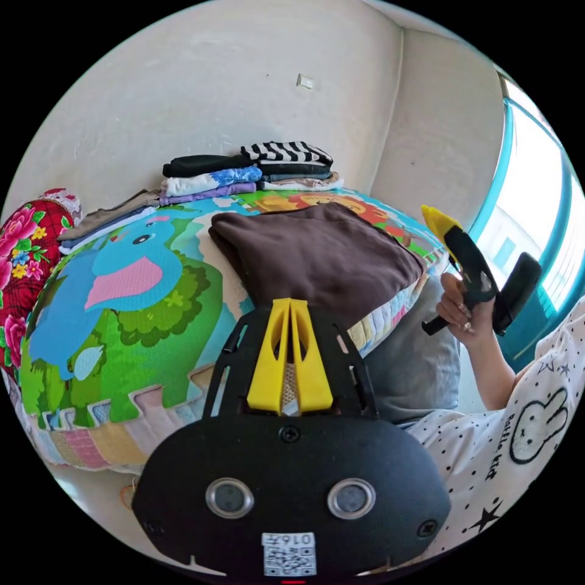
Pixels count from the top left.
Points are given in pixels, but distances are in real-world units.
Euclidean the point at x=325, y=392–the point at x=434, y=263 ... 59.9 cm
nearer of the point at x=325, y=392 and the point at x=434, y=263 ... The point at x=325, y=392
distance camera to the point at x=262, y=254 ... 25.0 cm
